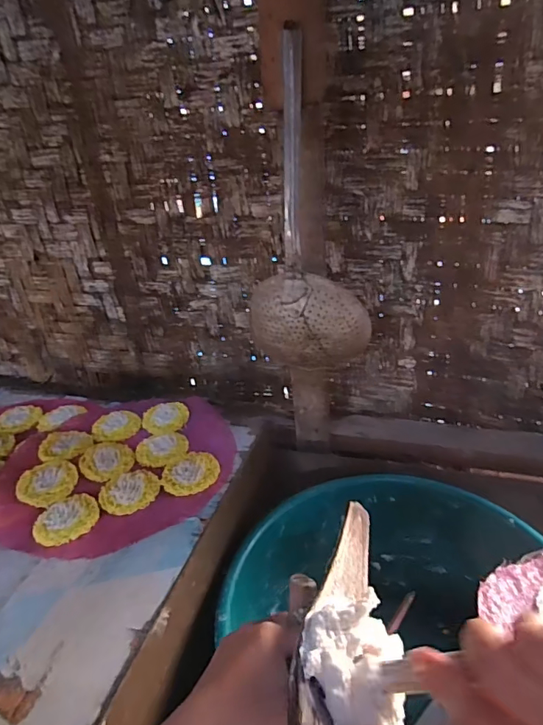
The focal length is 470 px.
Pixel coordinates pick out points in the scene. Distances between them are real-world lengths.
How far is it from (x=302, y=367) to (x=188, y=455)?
8.80 inches

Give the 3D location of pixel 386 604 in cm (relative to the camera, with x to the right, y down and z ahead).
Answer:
(19.0, 40.0, 77.5)

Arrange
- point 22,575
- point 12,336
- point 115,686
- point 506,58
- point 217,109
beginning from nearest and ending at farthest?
point 115,686 → point 22,575 → point 506,58 → point 217,109 → point 12,336

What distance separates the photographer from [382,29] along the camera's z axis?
659 mm

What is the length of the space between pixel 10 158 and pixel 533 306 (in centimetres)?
98.1

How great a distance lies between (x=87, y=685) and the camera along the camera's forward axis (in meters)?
0.430

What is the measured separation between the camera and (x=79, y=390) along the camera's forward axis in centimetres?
116.9

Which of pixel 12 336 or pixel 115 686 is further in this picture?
pixel 12 336

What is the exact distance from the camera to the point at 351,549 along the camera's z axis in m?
0.378

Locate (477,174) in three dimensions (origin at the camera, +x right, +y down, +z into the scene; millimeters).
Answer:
(306, -279, 698)

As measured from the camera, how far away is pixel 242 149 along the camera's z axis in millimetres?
772

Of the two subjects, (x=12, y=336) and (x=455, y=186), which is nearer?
(x=455, y=186)

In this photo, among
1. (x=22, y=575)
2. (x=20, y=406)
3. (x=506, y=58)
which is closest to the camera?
(x=22, y=575)

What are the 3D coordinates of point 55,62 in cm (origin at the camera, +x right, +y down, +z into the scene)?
(-36.5, -50.5, 79.2)

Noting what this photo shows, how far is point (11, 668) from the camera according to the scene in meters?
0.448

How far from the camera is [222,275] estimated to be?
88.4 cm

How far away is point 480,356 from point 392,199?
0.316 metres

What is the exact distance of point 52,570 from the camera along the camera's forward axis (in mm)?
546

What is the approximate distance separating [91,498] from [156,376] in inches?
18.39

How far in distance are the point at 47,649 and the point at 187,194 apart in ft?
2.259

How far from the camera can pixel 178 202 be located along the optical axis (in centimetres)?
83.7

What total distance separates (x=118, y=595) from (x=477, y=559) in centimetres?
50.2

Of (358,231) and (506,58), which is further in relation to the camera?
(358,231)
